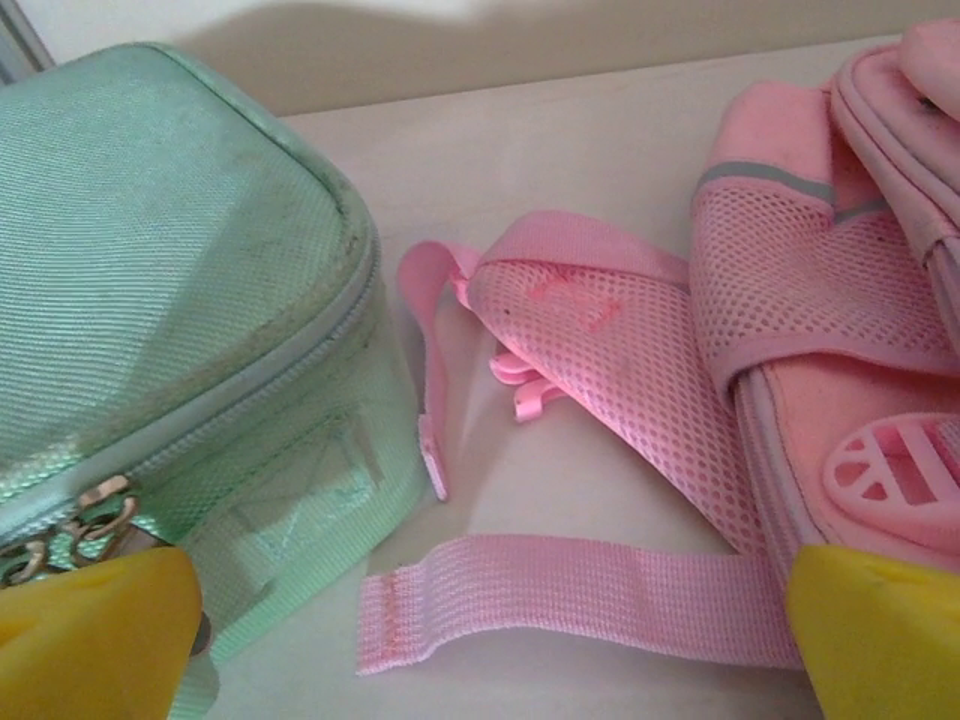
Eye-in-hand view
(1) how far do my fingers have to go to hit the pencil case at pixel (207,393), each way
(in centimeters) Round it.
Solution: Left by 5 cm, up by 2 cm and forward by 3 cm.
(2) Measure the gap from the fingertips to the pink backpack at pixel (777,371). (in centimeters) Round it.
Solution: 10 cm.
